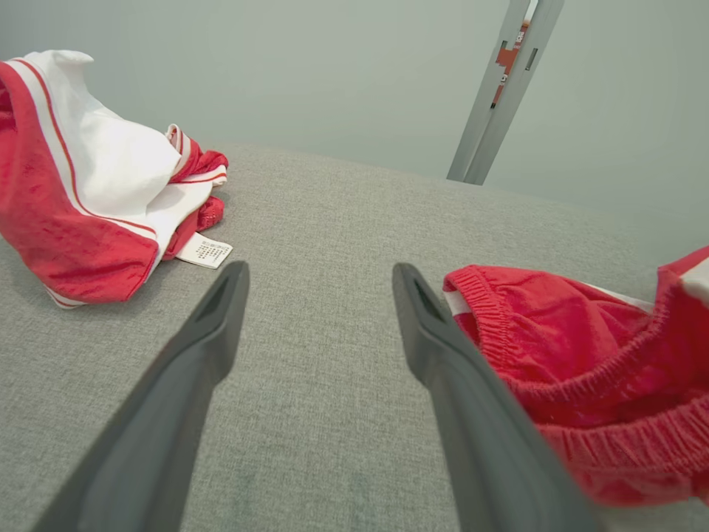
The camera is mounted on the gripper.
[request] In this image, which is closer: the spot at (465,419) or the spot at (212,156)? Answer in a sentence.
[reply] The spot at (465,419) is closer.
[request] What's nearer the camera in this picture, the spot at (403,134) or the spot at (289,303)? Answer in a sentence.
[reply] The spot at (289,303) is nearer.
[request] Tell which is farther away: the spot at (340,414) or the spot at (269,217). Tell me briefly.
[reply] Looks like the spot at (269,217).
